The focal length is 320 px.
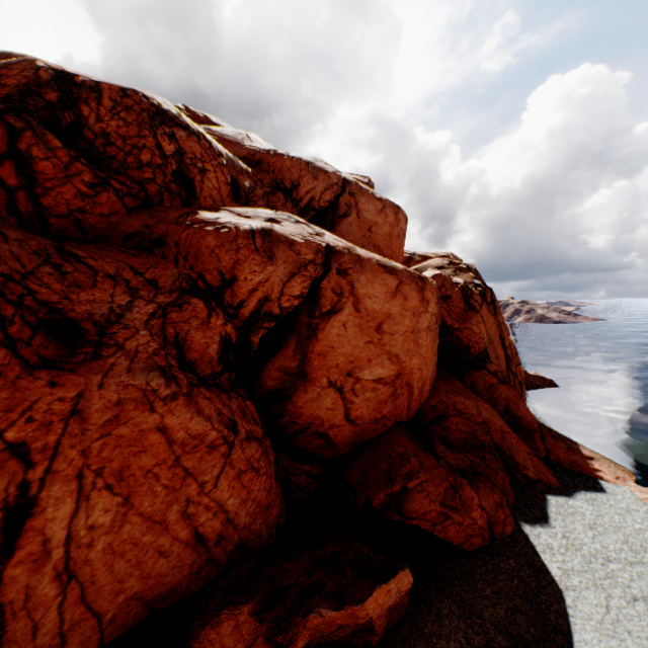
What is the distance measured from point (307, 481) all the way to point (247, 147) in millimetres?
26247

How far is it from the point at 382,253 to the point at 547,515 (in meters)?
23.1

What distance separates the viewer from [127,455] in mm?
9469

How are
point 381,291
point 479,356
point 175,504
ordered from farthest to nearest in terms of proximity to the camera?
point 479,356 > point 381,291 > point 175,504

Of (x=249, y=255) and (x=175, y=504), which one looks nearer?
(x=175, y=504)

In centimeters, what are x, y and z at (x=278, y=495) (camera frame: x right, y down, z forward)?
(-175, 666, 1257)

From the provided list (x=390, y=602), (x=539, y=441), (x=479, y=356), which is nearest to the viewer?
(x=390, y=602)

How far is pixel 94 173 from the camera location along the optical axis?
14.0 meters

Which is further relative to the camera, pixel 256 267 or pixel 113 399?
pixel 256 267

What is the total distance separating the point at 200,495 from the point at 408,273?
602 inches

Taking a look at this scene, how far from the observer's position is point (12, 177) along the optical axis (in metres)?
12.8

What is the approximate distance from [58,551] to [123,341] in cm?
571

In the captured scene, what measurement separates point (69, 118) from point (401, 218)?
87.5 feet

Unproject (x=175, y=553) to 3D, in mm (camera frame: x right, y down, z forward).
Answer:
(-4557, 7045, 9953)

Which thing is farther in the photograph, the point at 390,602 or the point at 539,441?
the point at 539,441

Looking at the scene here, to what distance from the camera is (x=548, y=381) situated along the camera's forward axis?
41.3m

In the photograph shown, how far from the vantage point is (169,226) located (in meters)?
14.3

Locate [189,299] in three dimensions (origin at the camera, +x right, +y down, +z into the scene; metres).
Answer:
(-5.43, -1.00, 13.11)

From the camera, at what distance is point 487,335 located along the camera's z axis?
2631cm

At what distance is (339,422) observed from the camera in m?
16.7

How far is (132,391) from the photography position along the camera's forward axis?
1000 cm

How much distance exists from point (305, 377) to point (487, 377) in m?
15.3

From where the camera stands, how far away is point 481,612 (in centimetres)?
1055
